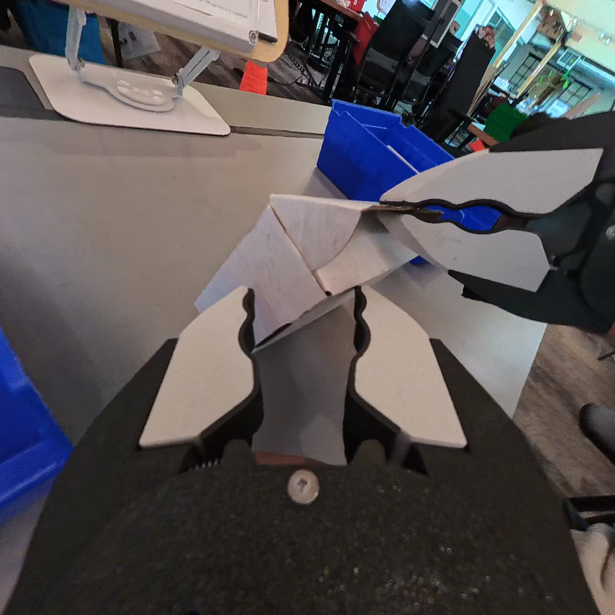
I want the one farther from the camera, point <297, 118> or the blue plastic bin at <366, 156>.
Point <297, 118>
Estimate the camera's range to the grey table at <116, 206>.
~262 millimetres
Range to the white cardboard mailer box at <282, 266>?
~126 millimetres
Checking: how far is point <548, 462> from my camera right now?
~1176 millimetres
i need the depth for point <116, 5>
~245 millimetres
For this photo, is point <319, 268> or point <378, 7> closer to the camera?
Point <319, 268>
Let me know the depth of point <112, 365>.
~181 millimetres
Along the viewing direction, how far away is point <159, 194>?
~293 millimetres
